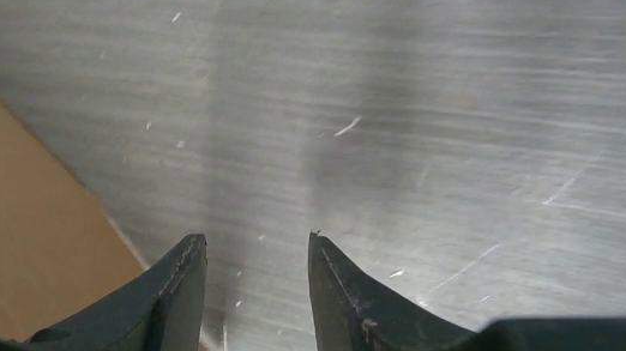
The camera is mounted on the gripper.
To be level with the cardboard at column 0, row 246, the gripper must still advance 0.032 m.
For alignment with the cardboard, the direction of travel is left.
